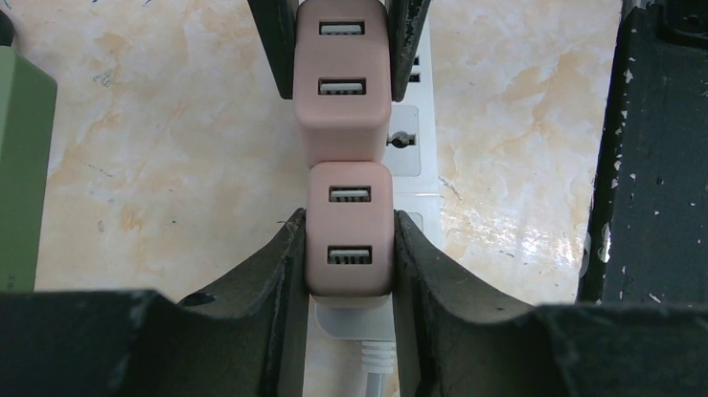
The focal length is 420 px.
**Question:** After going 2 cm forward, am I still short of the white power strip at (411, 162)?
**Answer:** yes

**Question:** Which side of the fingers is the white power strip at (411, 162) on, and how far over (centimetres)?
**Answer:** 2.5 cm to the right

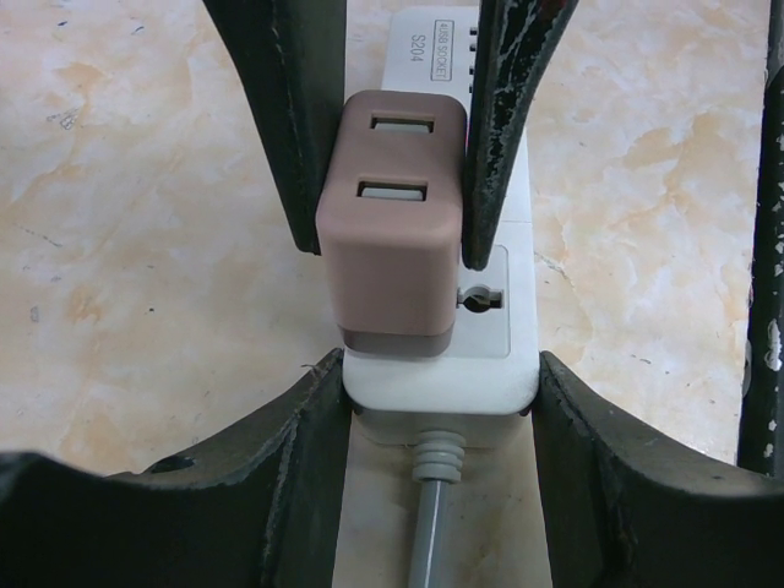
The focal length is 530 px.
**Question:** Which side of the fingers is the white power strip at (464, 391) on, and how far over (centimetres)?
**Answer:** 0.5 cm to the right

